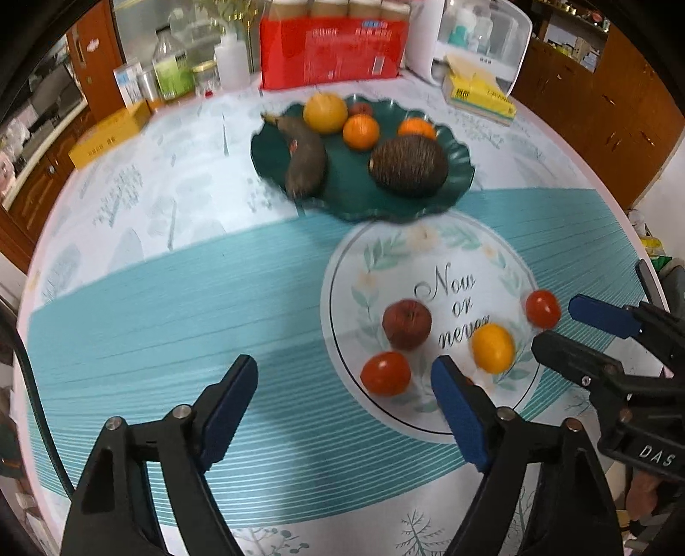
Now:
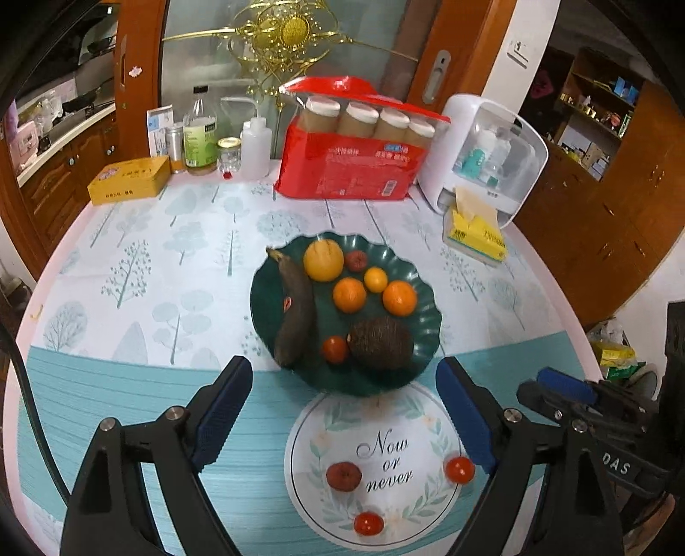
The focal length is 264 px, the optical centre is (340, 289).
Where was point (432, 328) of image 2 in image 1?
[462, 158]
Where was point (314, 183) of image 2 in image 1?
[299, 70]
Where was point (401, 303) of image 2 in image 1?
[420, 133]
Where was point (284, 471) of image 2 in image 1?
[324, 335]
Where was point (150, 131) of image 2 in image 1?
[121, 87]
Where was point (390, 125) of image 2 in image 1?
[362, 5]
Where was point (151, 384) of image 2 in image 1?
[147, 279]
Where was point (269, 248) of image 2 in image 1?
[264, 115]
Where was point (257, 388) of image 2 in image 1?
[273, 241]
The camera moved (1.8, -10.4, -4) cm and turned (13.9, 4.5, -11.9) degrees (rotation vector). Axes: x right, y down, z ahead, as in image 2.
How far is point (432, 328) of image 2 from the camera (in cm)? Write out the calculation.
Match in image 1: (462, 158)
Lens distortion: too large to triangulate
Depth ≈ 32.3 cm
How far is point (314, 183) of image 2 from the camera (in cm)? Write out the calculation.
Match in image 1: (299, 70)
Lens distortion: too large to triangulate
Depth ≈ 44.7 cm
